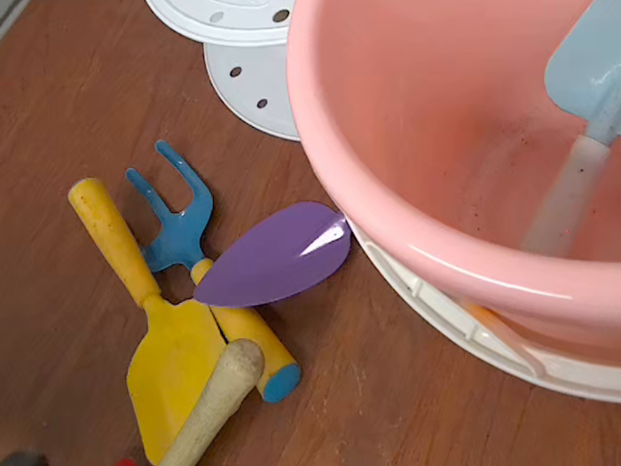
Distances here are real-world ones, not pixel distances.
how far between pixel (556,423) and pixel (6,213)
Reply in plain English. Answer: Close to 45.7 cm.
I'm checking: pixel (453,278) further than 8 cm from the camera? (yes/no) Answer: Yes
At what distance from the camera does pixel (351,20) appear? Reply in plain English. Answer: Estimated at 23.1 cm.
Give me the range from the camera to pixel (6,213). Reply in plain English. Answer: Looks like 53.0 cm.
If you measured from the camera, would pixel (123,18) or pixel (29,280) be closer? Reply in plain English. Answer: Pixel (29,280), I think.
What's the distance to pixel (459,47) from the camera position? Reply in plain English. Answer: About 27.3 cm from the camera.
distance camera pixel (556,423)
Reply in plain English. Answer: Roughly 29.9 cm from the viewpoint.
